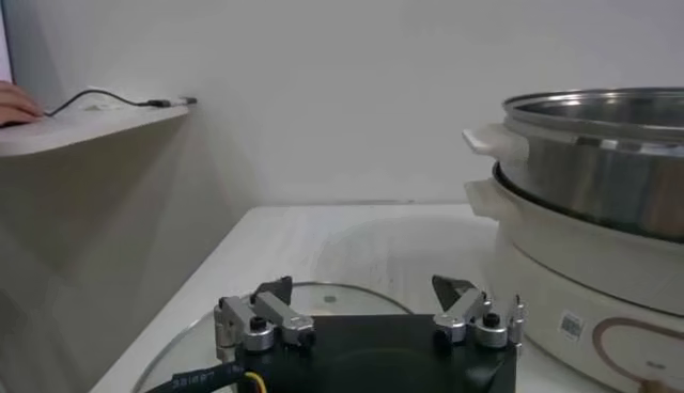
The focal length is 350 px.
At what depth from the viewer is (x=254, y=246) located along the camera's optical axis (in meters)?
0.562

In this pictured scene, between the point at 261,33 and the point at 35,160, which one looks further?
the point at 35,160

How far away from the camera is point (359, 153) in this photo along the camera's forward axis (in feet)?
2.216

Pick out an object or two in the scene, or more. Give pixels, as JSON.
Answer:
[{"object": "glass lid", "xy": [322, 297]}]

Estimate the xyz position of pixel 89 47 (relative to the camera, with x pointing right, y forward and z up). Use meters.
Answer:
(-0.488, 0.662, 0.290)

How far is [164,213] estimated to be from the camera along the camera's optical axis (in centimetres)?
76.5

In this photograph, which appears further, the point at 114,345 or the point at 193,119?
the point at 114,345

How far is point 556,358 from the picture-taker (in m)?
0.322

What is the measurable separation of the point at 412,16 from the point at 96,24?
1.894 ft

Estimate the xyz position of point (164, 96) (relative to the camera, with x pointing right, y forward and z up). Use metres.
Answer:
(-0.353, 0.678, 0.201)

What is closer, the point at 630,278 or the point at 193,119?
the point at 630,278

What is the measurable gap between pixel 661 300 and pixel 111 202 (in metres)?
0.907

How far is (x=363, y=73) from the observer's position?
0.625 metres

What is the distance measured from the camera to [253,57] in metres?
0.635

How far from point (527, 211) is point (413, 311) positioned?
17.3 cm

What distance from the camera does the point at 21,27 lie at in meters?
0.662

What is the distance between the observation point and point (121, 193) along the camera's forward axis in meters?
0.760

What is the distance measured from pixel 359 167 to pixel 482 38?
0.306m
